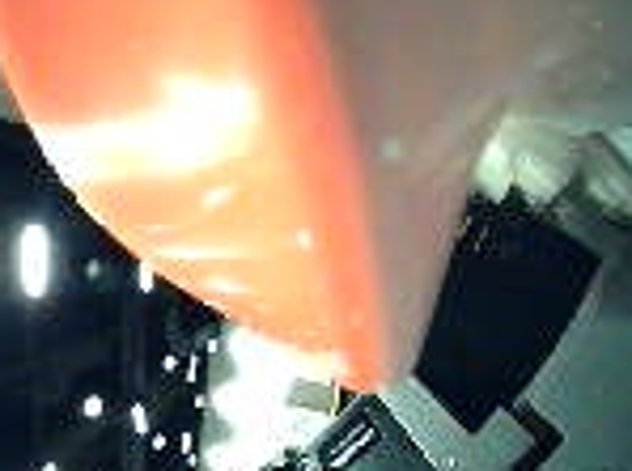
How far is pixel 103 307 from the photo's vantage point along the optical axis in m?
3.543

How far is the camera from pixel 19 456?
2.004 m

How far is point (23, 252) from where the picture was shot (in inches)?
79.31

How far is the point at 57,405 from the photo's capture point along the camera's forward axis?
2.705 metres

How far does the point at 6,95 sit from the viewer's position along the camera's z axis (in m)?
1.532
